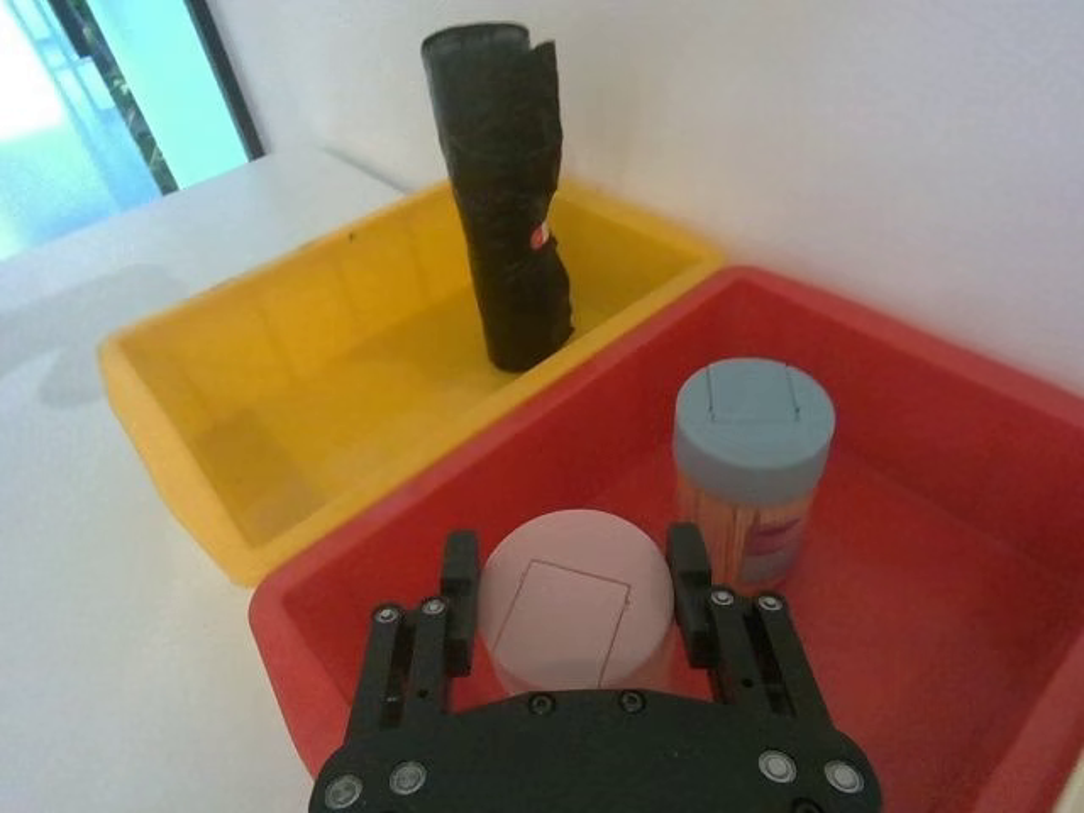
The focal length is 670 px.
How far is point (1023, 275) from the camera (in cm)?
23.2
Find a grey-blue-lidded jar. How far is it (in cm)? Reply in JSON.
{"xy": [754, 422], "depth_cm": 20.7}
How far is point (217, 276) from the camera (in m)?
0.47
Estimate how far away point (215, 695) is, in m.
0.26
